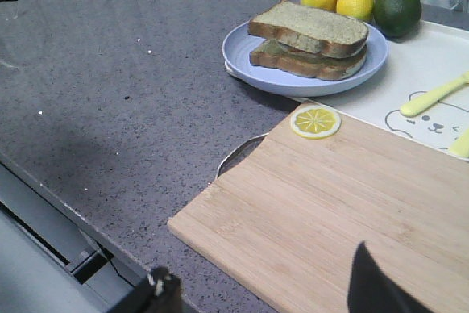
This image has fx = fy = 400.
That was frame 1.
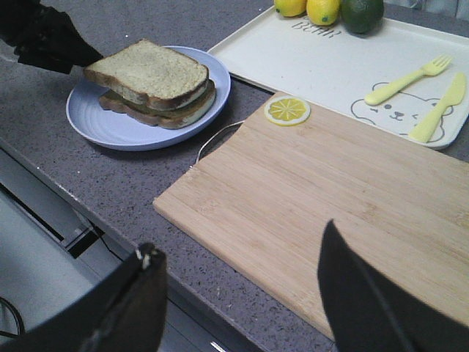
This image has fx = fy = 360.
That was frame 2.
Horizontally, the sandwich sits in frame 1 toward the right.
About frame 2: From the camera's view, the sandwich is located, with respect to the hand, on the left.
